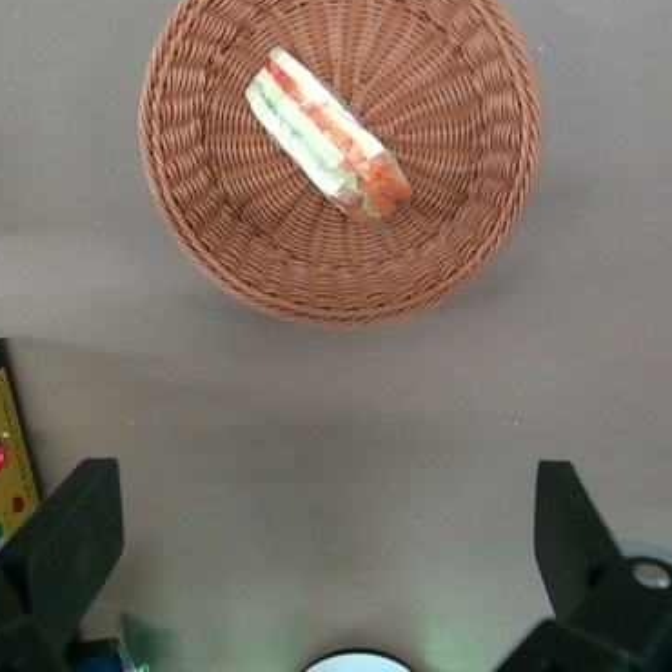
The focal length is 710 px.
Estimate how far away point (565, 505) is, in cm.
12.5
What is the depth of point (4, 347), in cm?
61.3
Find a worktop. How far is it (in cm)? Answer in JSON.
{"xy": [618, 345], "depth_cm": 61.5}
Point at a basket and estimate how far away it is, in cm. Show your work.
Pixel: (218, 229)
Opposite edges: (142, 96), (538, 152)
Apparent span = √((538 − 142)² + (152 − 96)²) = 400 px
Real span ≈ 28.9 cm
Distance = focal length × real span ÷ apparent span = 710 × 28.9 ÷ 400 = 51.3 cm
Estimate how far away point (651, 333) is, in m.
0.612
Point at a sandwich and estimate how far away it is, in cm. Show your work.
Pixel: (327, 137)
Opposite edges: (299, 165), (351, 114)
Apparent span = √((351 − 299)² + (165 − 114)²) = 73 px
Real span ≈ 4.8 cm
Distance = focal length × real span ÷ apparent span = 710 × 4.8 ÷ 73 = 46.7 cm
